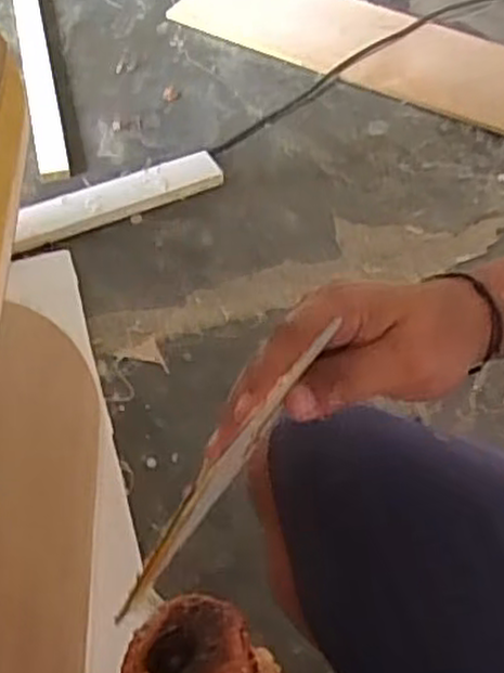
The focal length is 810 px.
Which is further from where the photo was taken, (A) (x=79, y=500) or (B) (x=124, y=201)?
(B) (x=124, y=201)

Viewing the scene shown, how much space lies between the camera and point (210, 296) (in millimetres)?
970

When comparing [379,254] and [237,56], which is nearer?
[379,254]

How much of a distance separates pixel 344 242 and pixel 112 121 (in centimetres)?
38.9

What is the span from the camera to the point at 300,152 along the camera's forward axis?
112.1cm

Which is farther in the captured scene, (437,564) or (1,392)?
(1,392)

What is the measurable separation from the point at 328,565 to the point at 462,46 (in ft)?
3.338

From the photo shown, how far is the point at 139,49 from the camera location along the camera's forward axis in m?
1.251

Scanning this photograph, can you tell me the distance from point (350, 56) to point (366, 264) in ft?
1.375

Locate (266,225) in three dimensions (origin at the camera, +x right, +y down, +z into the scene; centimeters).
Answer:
(1.8, -14.5, 104.6)

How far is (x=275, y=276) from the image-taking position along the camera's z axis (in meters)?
0.995

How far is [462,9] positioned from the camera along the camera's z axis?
4.393 feet

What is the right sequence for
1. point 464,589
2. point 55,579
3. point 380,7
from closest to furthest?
point 464,589 < point 55,579 < point 380,7

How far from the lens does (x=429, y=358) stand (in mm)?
359

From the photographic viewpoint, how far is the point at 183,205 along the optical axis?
1.043m

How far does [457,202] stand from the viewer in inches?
42.55

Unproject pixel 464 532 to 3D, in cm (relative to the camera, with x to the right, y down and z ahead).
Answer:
(12.6, 11.5, 49.5)

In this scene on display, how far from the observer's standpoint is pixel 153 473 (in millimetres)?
827

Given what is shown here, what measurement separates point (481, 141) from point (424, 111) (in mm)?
96

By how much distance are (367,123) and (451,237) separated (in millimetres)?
242

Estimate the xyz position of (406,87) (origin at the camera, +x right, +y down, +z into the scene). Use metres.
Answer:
(0.237, -0.381, 1.206)

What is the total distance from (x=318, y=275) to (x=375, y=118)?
1.028ft

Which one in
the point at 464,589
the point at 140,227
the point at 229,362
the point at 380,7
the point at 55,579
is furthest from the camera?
the point at 380,7
